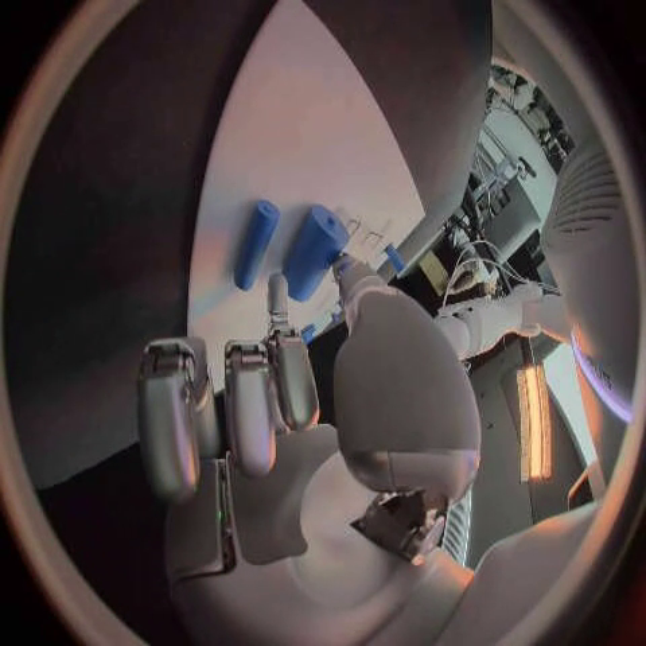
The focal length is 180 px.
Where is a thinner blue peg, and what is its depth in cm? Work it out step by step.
Position in the image: (256, 242)
Opposite edges: (238, 289), (270, 204)
Span in the image = √((270 - 238)² + (289 - 204)²) = 91 px
Actual span ≈ 5.0 cm
Distance = focal length × actual span / span in the image = 180 × 5.0 / 91 = 9.9 cm
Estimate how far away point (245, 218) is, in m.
0.095
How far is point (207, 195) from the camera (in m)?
0.070
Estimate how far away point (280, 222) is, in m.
0.116
